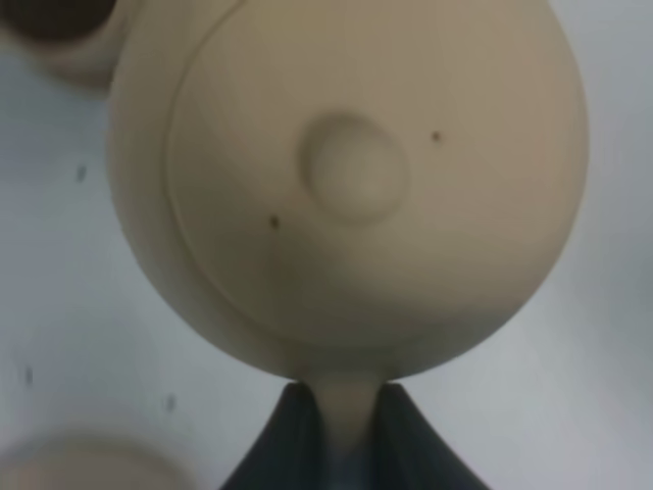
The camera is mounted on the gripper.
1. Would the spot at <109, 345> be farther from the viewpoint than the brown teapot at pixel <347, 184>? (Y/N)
Y
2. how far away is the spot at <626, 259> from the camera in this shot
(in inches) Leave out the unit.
10.1
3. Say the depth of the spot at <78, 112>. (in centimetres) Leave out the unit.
24.6
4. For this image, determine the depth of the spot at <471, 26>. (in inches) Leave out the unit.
3.7
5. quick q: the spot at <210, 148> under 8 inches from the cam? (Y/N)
Y
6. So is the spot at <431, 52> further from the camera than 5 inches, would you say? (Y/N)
N
